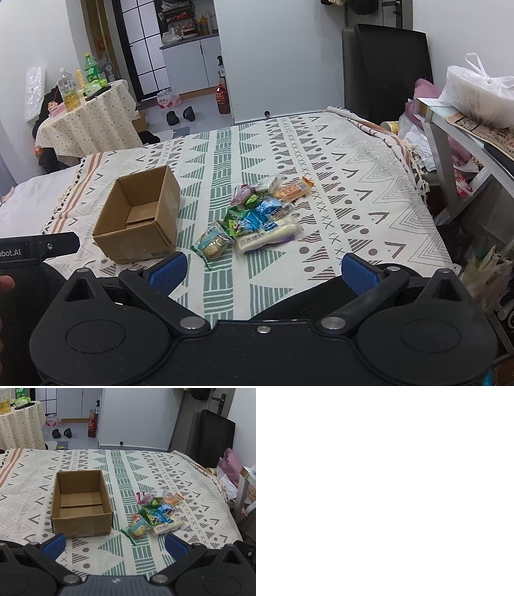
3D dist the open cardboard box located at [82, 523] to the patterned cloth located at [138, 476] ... 16.0 inches.
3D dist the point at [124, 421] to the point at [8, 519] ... 63.6 inches.
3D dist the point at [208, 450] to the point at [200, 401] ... 30.8 inches.
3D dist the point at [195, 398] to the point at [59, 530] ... 63.4 inches.
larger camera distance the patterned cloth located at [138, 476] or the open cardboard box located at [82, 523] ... The patterned cloth.
